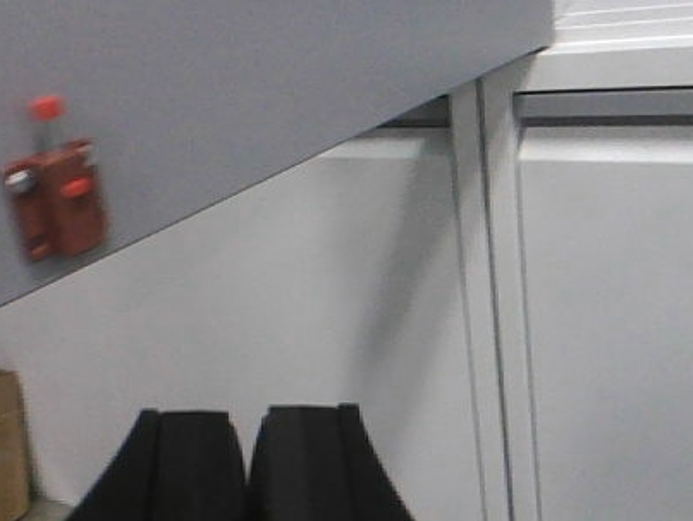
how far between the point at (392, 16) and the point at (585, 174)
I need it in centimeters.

20.2 centimeters

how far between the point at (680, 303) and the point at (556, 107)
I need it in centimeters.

14.5 centimeters

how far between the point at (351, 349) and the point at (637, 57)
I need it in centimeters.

32.8 centimeters

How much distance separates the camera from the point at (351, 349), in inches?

28.7 inches

